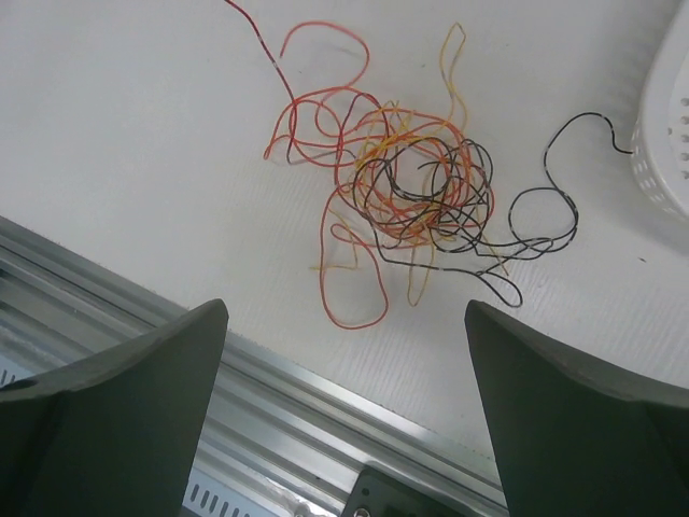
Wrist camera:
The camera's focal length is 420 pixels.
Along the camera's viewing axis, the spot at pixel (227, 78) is 0.364 metres out.
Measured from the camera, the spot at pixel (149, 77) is 0.380 metres away.
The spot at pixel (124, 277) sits 0.387 metres from the camera.
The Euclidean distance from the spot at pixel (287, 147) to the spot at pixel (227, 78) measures 0.084 metres.
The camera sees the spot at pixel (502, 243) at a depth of 0.319 metres.
